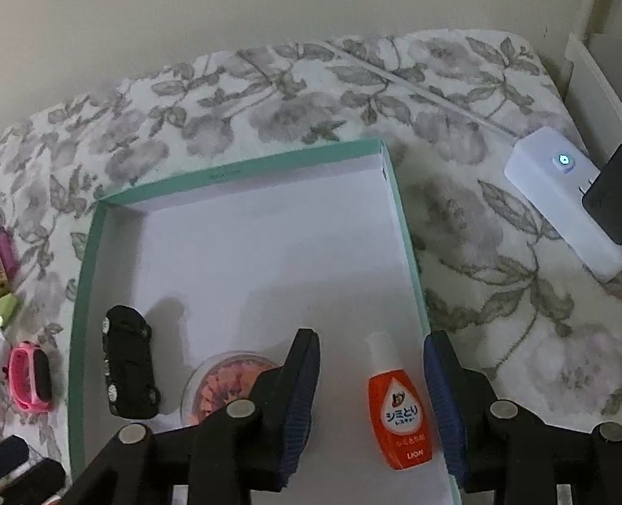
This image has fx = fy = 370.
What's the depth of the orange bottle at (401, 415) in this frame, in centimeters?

16.8 centimeters

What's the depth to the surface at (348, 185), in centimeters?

25.7 centimeters

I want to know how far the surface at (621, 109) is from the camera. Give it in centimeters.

24.5 centimeters

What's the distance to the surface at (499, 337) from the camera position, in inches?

7.6 inches

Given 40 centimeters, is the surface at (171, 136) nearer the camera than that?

yes

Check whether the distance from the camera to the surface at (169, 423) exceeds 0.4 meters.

no

